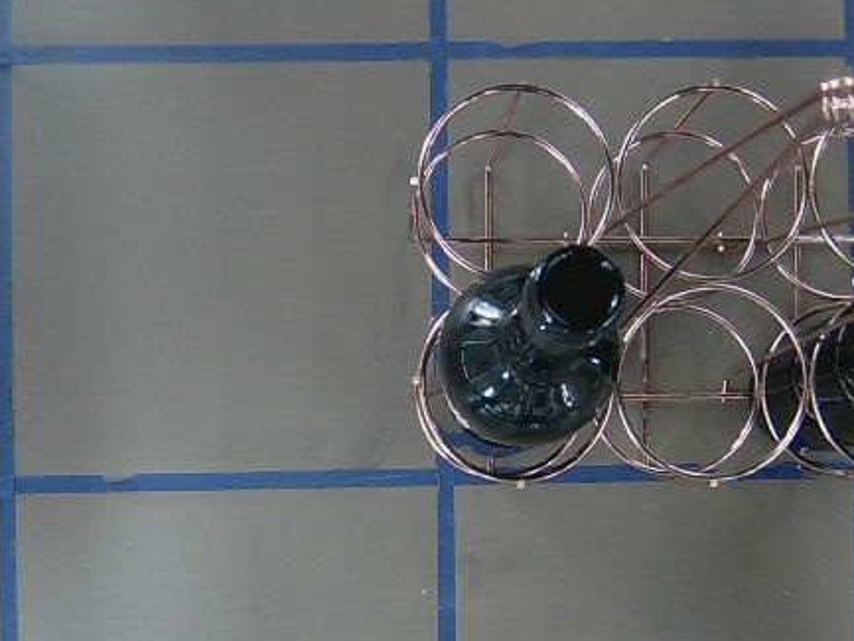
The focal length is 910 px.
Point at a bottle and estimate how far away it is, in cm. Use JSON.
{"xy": [537, 320], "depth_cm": 26.5}
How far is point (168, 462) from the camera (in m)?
0.508
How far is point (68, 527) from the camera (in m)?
0.507
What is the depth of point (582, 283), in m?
0.260
